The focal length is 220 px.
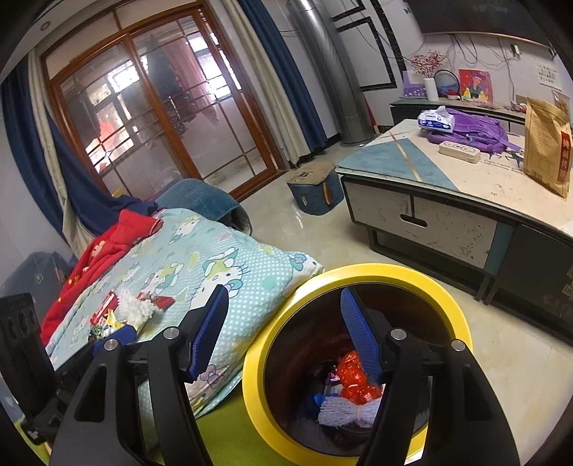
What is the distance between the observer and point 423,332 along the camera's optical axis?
239 mm

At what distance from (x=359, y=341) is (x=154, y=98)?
2105mm

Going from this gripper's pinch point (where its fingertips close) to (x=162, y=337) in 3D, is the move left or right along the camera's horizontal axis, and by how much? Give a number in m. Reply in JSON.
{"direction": "left", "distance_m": 0.049}

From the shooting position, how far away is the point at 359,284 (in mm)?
292

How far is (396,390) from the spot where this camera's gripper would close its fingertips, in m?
0.088

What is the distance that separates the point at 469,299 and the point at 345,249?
0.642 meters

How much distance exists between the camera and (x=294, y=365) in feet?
1.029

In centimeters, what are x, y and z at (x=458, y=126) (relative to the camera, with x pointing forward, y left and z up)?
(58.3, -68.8, 43.2)

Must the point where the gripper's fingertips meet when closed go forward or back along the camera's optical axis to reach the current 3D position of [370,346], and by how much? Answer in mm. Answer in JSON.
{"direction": "back", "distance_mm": 55}

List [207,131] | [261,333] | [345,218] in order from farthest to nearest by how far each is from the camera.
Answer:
[207,131] → [345,218] → [261,333]

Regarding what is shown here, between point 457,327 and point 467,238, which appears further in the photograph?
point 467,238

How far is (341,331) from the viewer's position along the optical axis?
13.85 inches

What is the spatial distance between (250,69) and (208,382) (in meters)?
2.217

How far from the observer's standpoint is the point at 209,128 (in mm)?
1809

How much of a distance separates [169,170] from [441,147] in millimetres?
1976

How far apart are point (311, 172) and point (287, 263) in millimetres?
1120

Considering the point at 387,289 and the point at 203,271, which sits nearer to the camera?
the point at 387,289

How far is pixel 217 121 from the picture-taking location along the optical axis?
5.981ft

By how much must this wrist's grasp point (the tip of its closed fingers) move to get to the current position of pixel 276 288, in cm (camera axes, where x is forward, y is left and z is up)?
(14.0, 1.2, -2.9)

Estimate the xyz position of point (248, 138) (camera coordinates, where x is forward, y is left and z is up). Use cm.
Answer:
(205.2, 36.8, 97.8)

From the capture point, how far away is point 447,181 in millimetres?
478

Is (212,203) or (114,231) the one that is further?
(212,203)

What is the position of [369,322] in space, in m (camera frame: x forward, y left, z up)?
(0.085, -0.036, -0.038)

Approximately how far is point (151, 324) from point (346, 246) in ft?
3.129

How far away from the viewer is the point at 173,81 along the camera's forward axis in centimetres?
144.3

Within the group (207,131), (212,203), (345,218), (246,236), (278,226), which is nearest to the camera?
(246,236)

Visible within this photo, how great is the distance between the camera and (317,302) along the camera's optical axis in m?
0.307
